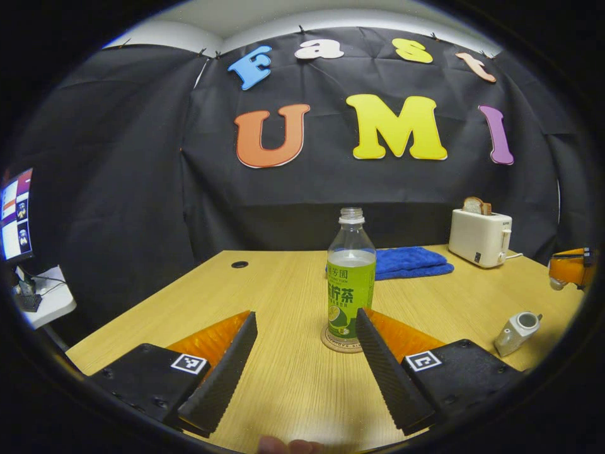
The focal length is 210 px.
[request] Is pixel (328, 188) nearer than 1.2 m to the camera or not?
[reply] Yes
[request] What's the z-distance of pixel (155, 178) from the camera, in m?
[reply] 0.600 m
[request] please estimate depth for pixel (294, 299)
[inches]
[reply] 14.6 in
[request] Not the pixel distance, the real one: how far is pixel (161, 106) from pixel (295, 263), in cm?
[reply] 92.8 cm
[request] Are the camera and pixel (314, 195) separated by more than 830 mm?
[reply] No
